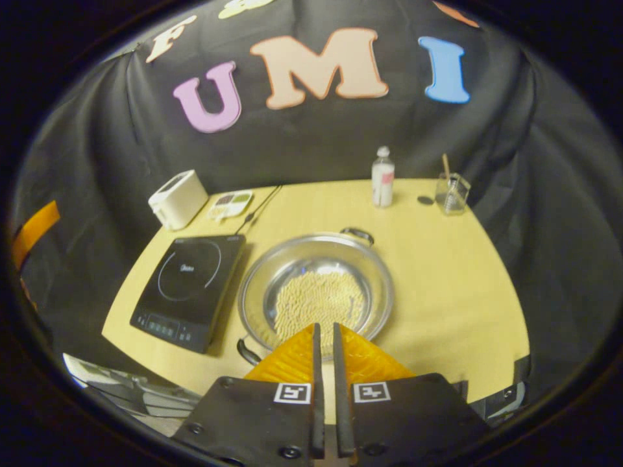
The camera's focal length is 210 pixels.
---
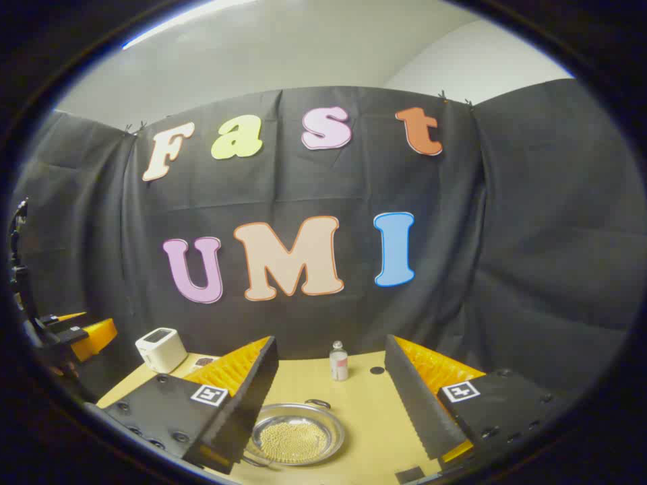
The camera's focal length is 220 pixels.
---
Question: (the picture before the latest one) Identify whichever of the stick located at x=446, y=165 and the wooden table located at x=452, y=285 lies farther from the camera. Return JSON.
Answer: {"result": "stick"}

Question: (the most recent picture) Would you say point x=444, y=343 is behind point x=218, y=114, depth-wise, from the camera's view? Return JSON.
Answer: {"result": true}

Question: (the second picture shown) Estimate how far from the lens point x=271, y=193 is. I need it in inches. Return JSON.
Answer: {"result_in": 28.7}

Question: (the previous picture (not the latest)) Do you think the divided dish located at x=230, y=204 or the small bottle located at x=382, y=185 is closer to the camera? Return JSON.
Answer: {"result": "small bottle"}

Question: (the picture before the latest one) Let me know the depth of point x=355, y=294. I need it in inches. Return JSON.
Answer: {"result_in": 14.6}

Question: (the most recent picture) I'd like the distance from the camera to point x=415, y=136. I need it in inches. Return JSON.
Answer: {"result_in": 29.0}

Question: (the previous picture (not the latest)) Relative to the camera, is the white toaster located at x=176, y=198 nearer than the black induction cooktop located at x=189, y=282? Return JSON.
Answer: {"result": false}

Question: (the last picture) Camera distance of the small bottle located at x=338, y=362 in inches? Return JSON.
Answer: {"result_in": 23.9}

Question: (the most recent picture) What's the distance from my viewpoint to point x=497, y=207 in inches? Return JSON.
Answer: {"result_in": 26.6}

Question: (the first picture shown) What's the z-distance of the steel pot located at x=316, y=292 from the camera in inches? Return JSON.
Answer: {"result_in": 15.4}

